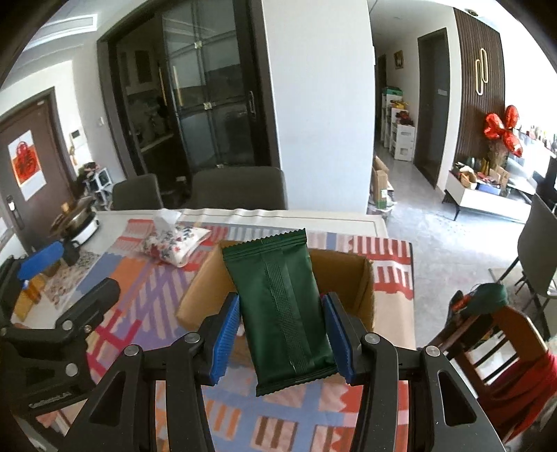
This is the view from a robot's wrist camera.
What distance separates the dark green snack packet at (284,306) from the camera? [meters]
Approximately 0.113 meters.
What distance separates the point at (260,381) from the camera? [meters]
Approximately 0.098 meters.
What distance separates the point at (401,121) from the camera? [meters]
Approximately 2.595 meters.
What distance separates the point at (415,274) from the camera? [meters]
Approximately 1.262 meters.
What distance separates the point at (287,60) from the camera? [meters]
Approximately 0.880 meters.
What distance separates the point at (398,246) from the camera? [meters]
Approximately 0.479 meters.
